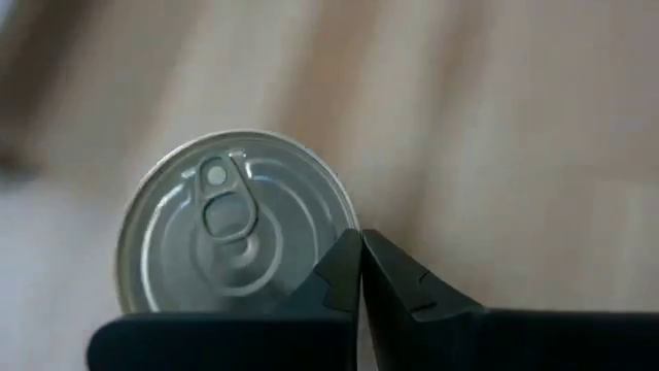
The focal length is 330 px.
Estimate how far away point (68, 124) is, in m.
0.174
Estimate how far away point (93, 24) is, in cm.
18.5
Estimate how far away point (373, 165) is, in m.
0.154
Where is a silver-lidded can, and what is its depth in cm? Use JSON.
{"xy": [241, 211], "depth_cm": 12.7}
